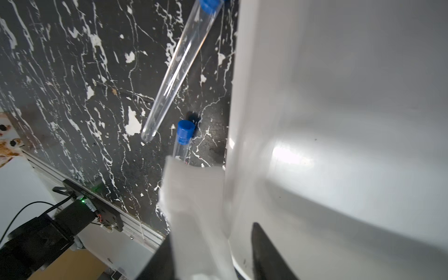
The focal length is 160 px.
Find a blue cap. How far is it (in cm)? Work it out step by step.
Pixel: (185, 126)
Edge pixels: (183, 144), (187, 120)
Size in pixels = sqrt((187 - 183)^2 + (144 - 120)^2) = 24 px
Physical size: about 2.3 cm
Depth = focal length * physical size / size in pixels = 160 * 2.3 / 24 = 15.3 cm
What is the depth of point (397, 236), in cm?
12.0
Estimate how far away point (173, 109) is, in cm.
15.9
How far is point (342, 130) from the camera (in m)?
0.106
